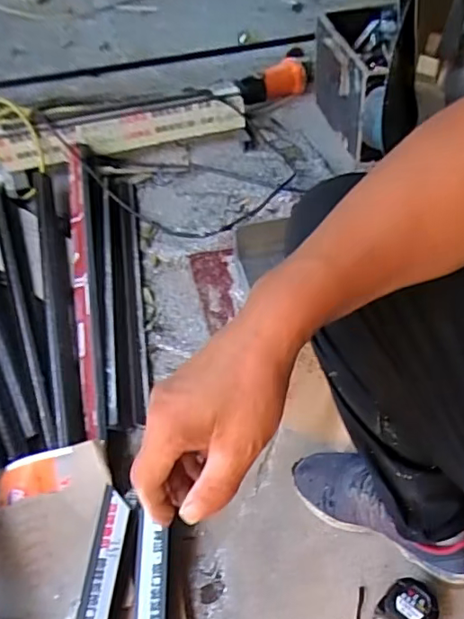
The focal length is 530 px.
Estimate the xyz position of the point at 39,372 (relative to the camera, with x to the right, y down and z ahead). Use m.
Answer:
(-0.297, 0.111, 0.899)

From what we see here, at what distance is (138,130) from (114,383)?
61.5cm

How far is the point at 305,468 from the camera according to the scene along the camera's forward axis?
719 mm

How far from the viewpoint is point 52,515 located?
2.357 feet

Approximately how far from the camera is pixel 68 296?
1.020 metres

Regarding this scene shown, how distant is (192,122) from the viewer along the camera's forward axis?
1274 millimetres

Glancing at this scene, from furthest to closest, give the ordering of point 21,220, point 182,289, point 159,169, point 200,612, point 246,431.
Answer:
point 159,169 → point 21,220 → point 182,289 → point 200,612 → point 246,431

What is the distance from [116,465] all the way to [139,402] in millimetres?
103

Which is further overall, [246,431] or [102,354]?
[102,354]

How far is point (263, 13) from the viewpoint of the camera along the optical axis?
1.882 metres

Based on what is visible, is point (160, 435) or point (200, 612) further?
point (200, 612)

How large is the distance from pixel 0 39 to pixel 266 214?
918 mm

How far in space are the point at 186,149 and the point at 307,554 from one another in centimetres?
94.1

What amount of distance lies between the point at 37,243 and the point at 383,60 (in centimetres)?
81.2

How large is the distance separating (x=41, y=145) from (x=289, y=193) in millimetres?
493

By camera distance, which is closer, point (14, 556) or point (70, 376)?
point (14, 556)

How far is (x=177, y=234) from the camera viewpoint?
1.122 meters

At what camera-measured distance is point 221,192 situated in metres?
1.212

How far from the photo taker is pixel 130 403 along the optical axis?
0.843 meters

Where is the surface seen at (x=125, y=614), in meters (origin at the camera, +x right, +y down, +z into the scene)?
(-0.135, 0.386, 0.636)

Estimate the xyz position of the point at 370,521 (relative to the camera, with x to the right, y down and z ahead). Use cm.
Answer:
(18.0, 27.9, 63.9)

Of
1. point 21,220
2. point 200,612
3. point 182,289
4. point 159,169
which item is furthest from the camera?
point 159,169

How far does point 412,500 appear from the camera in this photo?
547mm
